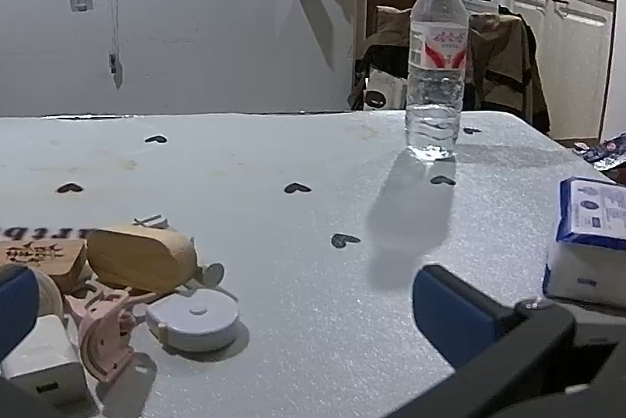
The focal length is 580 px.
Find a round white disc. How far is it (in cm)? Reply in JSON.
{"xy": [195, 319], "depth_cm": 34.2}
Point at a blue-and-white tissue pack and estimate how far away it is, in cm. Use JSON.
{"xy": [604, 241], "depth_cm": 33.3}
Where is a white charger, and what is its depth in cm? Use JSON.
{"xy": [43, 354], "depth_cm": 28.8}
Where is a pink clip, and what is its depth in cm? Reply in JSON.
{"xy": [106, 334], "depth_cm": 31.2}
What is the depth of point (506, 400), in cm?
6.4
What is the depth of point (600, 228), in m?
0.344
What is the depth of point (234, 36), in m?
1.356
